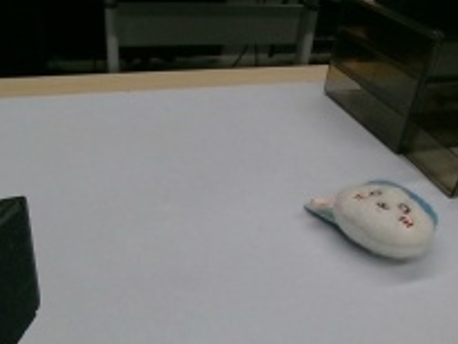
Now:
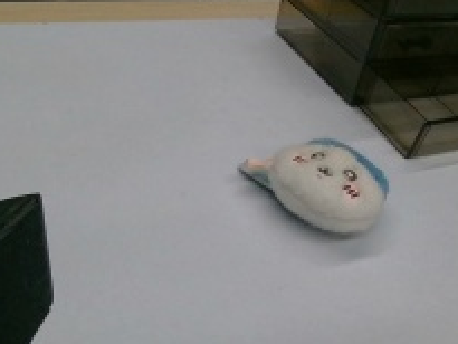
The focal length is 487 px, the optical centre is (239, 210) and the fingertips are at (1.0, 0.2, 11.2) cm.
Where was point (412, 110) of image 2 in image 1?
[453, 156]
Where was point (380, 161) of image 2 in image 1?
[429, 199]
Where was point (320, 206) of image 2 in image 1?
[380, 235]
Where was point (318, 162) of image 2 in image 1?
[376, 198]
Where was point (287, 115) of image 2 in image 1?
[341, 163]
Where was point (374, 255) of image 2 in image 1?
[428, 277]
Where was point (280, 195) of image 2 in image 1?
[344, 227]
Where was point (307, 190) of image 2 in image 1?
[368, 222]
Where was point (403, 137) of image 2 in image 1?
[446, 180]
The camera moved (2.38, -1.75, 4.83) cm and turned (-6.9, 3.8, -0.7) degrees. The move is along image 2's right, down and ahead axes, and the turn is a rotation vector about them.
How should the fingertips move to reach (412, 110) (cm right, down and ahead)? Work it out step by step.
In image 1: (453, 156)
Lens distortion: small, but the shift is too small to rely on once the turn is undone
Estimated depth ≈ 32.6 cm
Right of the camera = (x - centre x) * depth / focal length = (412 - 239) * 32.6 / 487 = 11.6 cm
Down from the camera = (y - centre y) * depth / focal length = (110 - 210) * 32.6 / 487 = -6.7 cm
Offset = (right, down, depth) - fingertips = (11.6, -6.7, 32.6) - (1.0, 0.2, 11.2) = (10.6, -6.9, 21.4) cm
Would the fingertips close on that exact spot? no
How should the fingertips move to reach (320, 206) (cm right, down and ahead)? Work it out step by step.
In image 1: (380, 235)
Lens distortion: small
Corrected for the turn = (380, 235) rotated by (6.9, -3.8, 0.7) degrees = (346, 178)
Disparity in y = 178 - 206 = -28 px
Pixels from centre = 178 - 210 = -32 px
Depth = (focal length * move down - pixels from centre * move ahead) / disparity = (487 * (-1.75) - (-32) * 4.83) / (-28) = (-852.25 - (-154.56)) / (-28) = -697.69 / (-28) = 24.9 cm
Right of the camera = (x - centre x) * depth / focal length = (320 - 239) * 24.9 / 487 = 4.1 cm
Down from the camera = (y - centre y) * depth / focal length = (206 - 210) * 24.9 / 487 = -0.2 cm
Offset = (right, down, depth) - fingertips = (4.1, -0.2, 24.9) - (1.0, 0.2, 11.2) = (3.1, -0.4, 13.7) cm
Would the fingertips close on that exact spot? no
